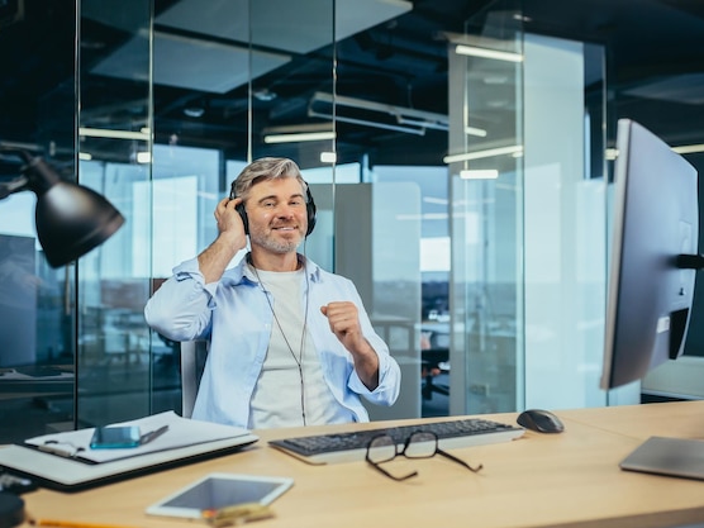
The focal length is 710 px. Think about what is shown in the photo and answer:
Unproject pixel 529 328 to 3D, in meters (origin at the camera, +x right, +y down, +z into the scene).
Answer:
(1.15, 0.42, 4.58)

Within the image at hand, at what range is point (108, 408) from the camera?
306cm

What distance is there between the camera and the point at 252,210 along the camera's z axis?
227cm

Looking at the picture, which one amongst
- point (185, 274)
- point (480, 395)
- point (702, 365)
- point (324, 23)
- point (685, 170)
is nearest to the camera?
point (685, 170)

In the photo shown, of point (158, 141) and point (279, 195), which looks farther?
point (158, 141)

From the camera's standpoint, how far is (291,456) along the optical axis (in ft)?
4.33

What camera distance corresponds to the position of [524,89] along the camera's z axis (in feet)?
15.0

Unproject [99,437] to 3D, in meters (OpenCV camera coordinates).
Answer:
(-0.45, 0.31, 1.26)

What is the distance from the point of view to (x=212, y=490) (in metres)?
1.06

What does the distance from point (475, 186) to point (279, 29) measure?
1.65m

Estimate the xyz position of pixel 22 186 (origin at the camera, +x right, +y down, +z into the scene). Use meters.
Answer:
(-0.48, -0.11, 1.03)

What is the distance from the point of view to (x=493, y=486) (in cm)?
114

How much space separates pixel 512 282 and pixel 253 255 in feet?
8.50

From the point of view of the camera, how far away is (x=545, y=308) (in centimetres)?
459

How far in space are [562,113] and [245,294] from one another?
3238 mm

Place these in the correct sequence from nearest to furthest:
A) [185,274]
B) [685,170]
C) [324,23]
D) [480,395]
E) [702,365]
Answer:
[685,170]
[185,274]
[324,23]
[480,395]
[702,365]

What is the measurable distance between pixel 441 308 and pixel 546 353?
2.93 meters

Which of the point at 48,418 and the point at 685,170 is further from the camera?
the point at 48,418

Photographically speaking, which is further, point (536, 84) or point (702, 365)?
point (702, 365)

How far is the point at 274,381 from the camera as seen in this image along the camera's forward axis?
2.03m

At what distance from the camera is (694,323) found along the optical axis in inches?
235

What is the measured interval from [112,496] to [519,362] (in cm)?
371

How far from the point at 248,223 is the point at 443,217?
16.7ft
